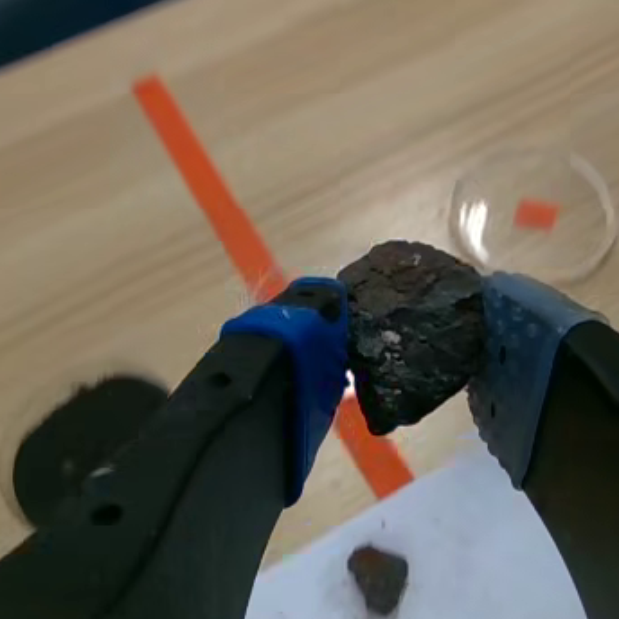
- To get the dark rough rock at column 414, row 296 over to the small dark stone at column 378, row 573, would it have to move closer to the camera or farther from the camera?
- farther
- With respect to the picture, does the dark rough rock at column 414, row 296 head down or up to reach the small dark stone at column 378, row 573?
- down
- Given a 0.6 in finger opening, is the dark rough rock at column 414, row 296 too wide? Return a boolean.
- true
